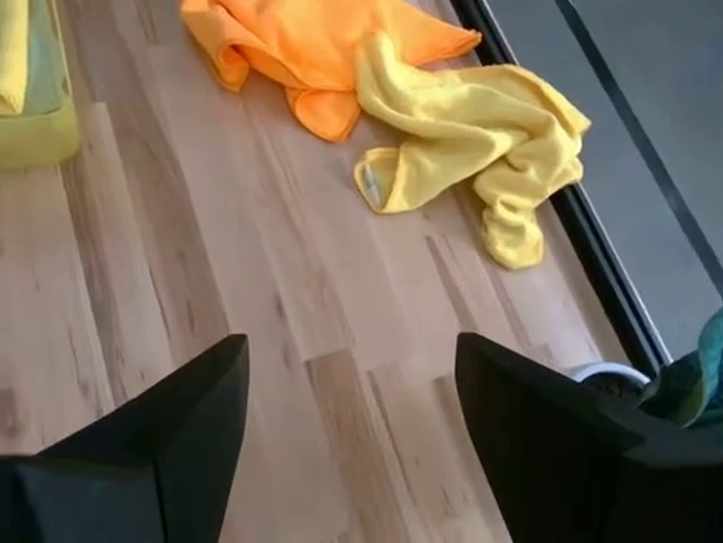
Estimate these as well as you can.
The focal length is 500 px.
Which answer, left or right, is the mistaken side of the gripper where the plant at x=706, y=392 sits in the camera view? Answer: left
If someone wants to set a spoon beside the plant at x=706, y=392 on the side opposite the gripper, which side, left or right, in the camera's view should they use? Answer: right
